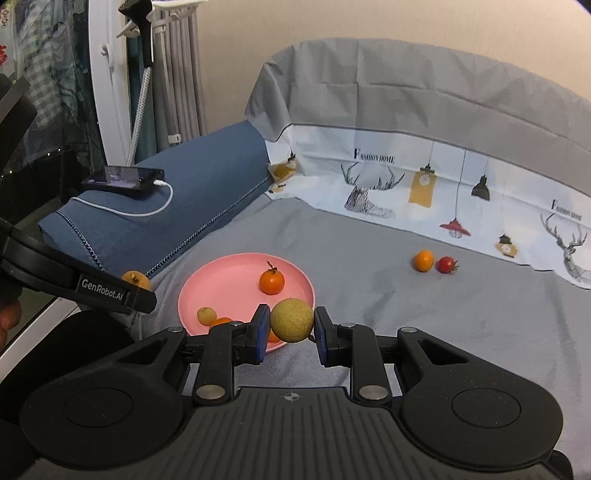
Operator: Is the yellowish longan at 291,320 more than 0.07 metres from where the picture was taken? (yes/no)
Robot: yes
Operator: distance the yellowish longan at 291,320 and the spot at pixel 519,269
Use m. Number only.
Robot: 0.569
Operator: How far apart, point to point, are the spot at pixel 297,184 and the spot at pixel 156,313? Use m. Number only.
Robot: 0.498
Operator: From this vantage point, how far off is the spot at pixel 156,313? Use m. Number only.
Robot: 0.362
Operator: So how far away from us is the spot at pixel 86,314 in this picture? Use m. Number only.
Robot: 0.315
Operator: What depth does the camera see the spot at pixel 364,78 at? Use m. Number only.
Robot: 0.605
Operator: What's the distance to the spot at pixel 297,184 from the camera position? Use m. Number only.
Robot: 0.728
